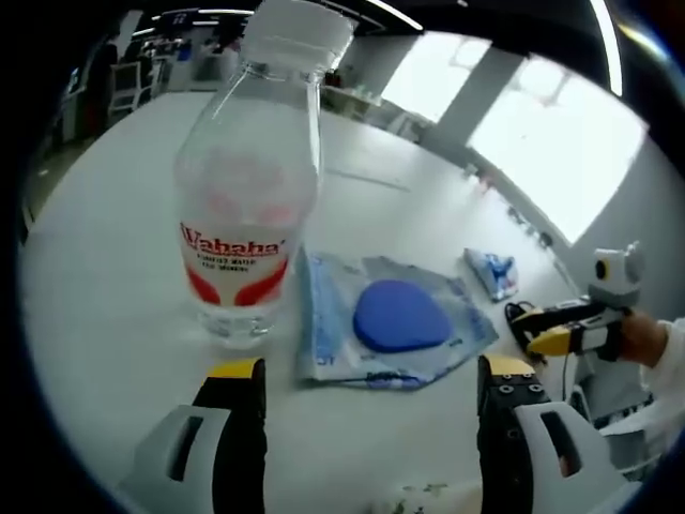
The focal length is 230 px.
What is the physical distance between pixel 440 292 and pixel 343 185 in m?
0.23

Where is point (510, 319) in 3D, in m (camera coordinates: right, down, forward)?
(0.236, 0.091, 0.307)

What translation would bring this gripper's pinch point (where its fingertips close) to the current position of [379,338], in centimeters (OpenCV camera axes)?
(1.5, 1.0, 5.3)

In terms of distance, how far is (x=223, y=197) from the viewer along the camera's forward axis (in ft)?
0.18

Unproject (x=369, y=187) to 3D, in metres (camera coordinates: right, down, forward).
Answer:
(0.010, -0.136, 0.395)

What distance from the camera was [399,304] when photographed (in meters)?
0.21

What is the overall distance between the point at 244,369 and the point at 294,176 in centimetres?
8.6

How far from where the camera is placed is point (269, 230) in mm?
68

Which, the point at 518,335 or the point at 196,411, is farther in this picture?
the point at 518,335

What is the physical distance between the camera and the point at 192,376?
0.331 ft

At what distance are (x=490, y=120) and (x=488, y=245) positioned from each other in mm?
2542

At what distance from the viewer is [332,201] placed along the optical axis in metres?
0.31

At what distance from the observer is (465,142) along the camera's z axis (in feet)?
7.68

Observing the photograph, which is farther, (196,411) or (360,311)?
(360,311)

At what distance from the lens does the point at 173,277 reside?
0.13 meters

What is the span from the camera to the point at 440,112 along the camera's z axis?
258.1 centimetres

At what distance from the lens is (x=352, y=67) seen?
3722 millimetres

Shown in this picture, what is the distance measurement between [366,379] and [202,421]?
0.12 metres

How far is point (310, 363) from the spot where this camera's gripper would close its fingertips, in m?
0.04

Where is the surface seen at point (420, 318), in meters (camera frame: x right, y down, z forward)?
(0.054, 0.054, 0.213)

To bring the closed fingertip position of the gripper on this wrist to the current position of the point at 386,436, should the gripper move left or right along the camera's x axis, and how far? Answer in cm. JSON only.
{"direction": "right", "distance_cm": 1.9}

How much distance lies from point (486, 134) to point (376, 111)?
4.684 feet

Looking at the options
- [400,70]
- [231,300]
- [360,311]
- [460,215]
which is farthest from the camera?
[400,70]

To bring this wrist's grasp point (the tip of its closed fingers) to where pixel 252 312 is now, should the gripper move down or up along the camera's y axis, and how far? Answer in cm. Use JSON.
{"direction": "up", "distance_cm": 2.8}

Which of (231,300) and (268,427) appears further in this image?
(268,427)

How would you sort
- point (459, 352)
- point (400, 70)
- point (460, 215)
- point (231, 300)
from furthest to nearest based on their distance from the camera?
point (400, 70) → point (460, 215) → point (459, 352) → point (231, 300)

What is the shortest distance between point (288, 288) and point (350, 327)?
0.06 m
